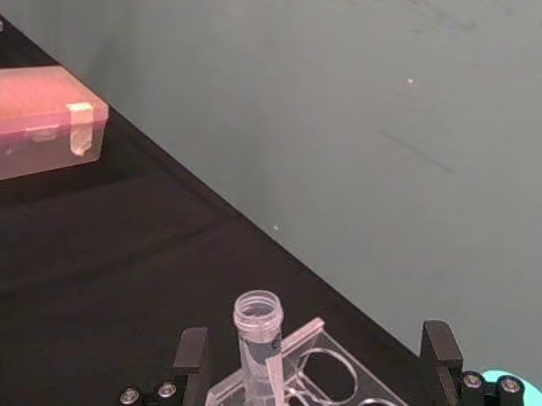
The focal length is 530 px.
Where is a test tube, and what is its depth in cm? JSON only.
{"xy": [257, 307], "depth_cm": 21.1}
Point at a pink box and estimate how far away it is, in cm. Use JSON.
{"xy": [3, 123], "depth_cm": 38.4}
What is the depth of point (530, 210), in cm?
65.5
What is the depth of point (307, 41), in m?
0.811
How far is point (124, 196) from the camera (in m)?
0.434
